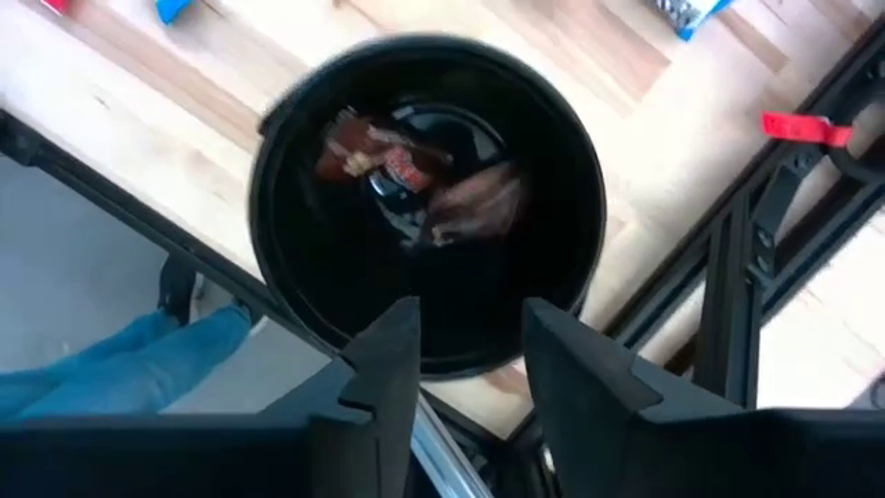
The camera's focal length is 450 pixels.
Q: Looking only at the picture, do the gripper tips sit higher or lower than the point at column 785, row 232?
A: In the picture, the gripper tips appear lower than the point at column 785, row 232.
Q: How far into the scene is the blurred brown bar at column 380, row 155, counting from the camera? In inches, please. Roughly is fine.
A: 8in or so.
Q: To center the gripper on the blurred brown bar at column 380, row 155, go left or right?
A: It's left for the blurred brown bar at column 380, row 155.
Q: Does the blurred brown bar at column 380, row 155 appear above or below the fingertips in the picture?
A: In the picture, the blurred brown bar at column 380, row 155 is above the fingertips.
